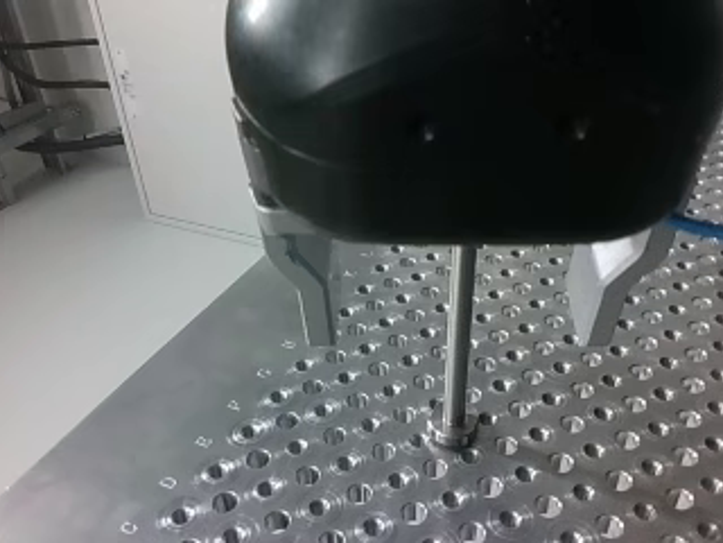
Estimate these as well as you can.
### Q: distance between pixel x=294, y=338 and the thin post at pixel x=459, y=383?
around 9.2 cm

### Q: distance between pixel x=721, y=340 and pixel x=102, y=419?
around 25.7 cm

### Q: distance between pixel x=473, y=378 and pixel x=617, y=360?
around 6.2 cm

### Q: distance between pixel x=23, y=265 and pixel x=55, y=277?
around 10.4 cm

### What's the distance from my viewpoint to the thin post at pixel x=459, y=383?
around 23.8 cm

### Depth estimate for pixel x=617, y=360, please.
around 28.2 cm

